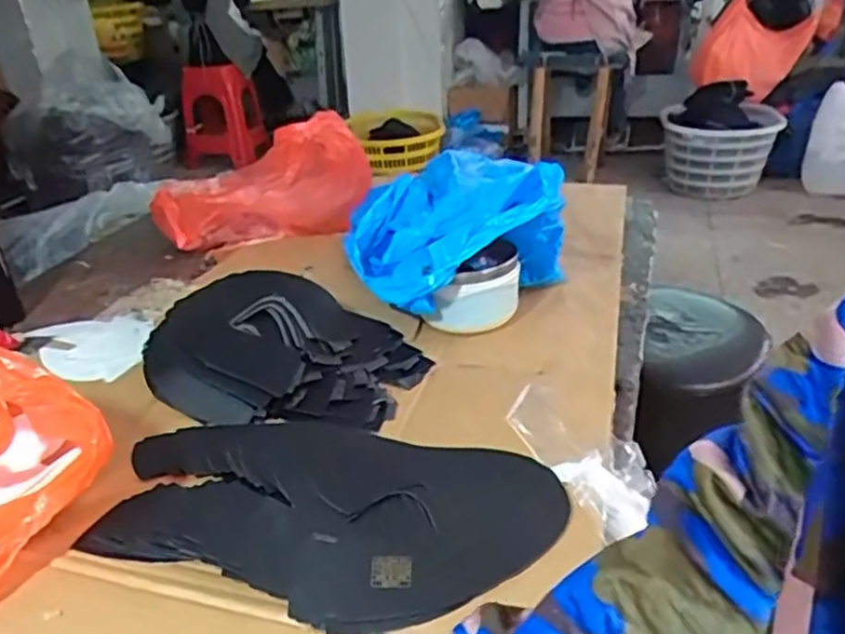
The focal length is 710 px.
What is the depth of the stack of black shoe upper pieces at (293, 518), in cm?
57.3
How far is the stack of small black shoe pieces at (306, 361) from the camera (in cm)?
76.2
